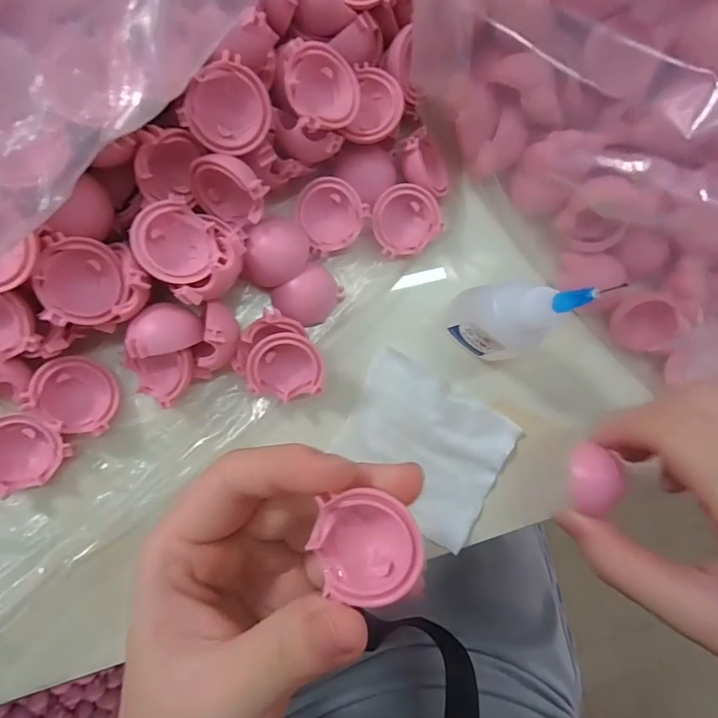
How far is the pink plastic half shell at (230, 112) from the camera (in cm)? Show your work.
Edge pixels: (195, 76), (262, 142)
True span ≈ 3.4 cm
Apparent span = √((262 − 195)² + (142 − 76)²) = 94 px
Focal length ≈ 470 px
Depth = focal length × true span / apparent span = 470 × 3.4 / 94 = 17.0 cm
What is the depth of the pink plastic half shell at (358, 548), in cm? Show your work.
Edge pixels: (365, 488), (365, 609)
True span ≈ 3.2 cm
Apparent span = 609 − 488 = 121 px
Depth = focal length × true span / apparent span = 470 × 3.2 / 121 = 12.4 cm
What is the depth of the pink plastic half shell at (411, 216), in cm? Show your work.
Edge pixels: (406, 183), (406, 256)
True span ≈ 3.2 cm
Apparent span = 256 − 183 = 73 px
Depth = focal length × true span / apparent span = 470 × 3.2 / 73 = 20.6 cm
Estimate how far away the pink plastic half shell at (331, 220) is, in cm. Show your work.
Edge pixels: (329, 176), (329, 254)
True span ≈ 3.3 cm
Apparent span = 254 − 176 = 78 px
Depth = focal length × true span / apparent span = 470 × 3.3 / 78 = 19.9 cm
